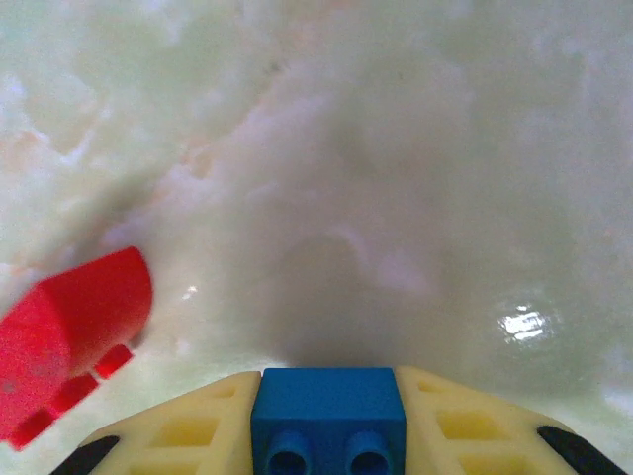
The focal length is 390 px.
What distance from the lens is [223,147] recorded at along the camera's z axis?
3.75 inches

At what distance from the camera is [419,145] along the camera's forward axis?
0.286 ft

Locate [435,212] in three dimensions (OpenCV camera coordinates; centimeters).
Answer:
(2.7, -0.6, 9.0)

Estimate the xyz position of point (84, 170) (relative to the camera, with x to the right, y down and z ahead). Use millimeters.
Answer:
(-63, -18, 103)

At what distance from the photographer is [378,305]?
0.10 meters

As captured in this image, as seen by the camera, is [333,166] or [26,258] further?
[26,258]

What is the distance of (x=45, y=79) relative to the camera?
100 mm

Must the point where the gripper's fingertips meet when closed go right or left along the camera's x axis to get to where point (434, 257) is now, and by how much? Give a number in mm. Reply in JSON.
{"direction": "right", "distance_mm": 26}

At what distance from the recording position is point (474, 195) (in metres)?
0.09

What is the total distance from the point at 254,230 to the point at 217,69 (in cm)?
4.0

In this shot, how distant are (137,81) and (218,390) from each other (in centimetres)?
7.6

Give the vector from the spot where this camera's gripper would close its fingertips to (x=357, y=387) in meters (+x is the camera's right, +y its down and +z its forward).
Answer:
(0.007, -0.004, -0.010)

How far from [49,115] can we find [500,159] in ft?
0.38

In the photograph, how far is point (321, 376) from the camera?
8.7 centimetres

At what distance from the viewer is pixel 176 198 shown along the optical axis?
100mm

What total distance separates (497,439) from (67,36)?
0.13m

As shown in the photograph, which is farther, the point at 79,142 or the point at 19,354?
the point at 79,142

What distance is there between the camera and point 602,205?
83mm

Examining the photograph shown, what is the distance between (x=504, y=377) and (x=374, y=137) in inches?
2.65

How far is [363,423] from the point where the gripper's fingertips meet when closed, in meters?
0.02

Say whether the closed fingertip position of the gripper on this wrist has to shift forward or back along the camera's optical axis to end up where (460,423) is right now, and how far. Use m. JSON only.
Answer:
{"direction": "back", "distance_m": 0.022}

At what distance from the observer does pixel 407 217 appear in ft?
0.30

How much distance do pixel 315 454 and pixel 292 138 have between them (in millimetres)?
69

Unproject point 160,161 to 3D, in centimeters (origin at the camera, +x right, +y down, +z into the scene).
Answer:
(-4.1, -2.0, 9.9)
